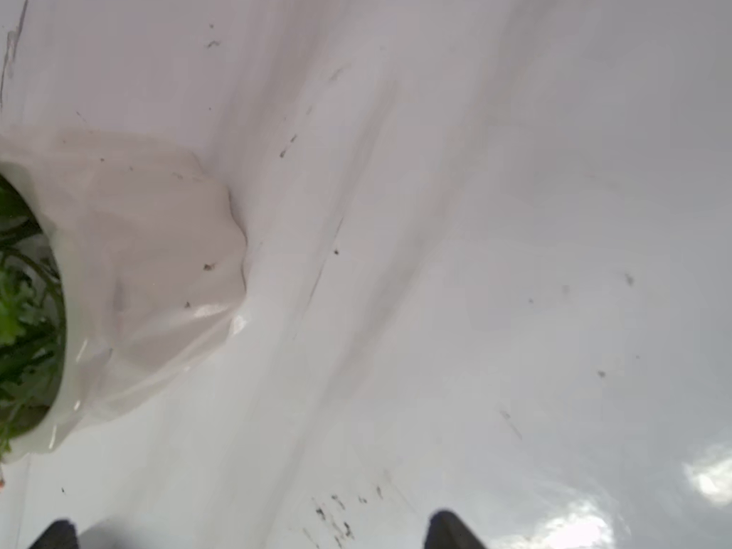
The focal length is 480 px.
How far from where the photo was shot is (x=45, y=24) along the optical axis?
0.175m

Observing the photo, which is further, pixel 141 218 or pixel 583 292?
pixel 583 292

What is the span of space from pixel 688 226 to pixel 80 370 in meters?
0.156

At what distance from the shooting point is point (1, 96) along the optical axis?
7.24 inches

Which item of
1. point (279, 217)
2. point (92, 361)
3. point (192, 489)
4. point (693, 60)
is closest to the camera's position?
point (92, 361)

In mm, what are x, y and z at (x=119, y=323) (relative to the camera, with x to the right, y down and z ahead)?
(-62, 11, 108)

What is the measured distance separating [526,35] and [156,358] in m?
0.132

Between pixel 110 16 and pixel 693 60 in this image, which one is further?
pixel 110 16

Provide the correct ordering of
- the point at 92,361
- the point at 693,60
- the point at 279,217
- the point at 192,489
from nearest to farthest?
the point at 92,361, the point at 693,60, the point at 279,217, the point at 192,489

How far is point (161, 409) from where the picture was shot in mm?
188

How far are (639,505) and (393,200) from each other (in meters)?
0.107

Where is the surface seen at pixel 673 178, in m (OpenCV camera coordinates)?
(0.074, -0.023, 0.146)

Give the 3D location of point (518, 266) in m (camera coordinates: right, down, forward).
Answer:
(0.041, -0.002, 0.155)

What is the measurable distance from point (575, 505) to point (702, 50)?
0.118 m

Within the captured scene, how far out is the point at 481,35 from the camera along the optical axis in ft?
0.486

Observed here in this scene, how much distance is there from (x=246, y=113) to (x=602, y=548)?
0.169 meters

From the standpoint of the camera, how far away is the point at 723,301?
0.148 meters

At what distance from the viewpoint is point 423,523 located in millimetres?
172

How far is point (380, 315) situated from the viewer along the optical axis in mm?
165

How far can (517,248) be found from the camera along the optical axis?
0.155 meters

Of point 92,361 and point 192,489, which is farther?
point 192,489

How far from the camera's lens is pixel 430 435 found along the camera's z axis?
0.549 feet

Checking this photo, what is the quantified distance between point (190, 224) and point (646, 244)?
0.125 metres
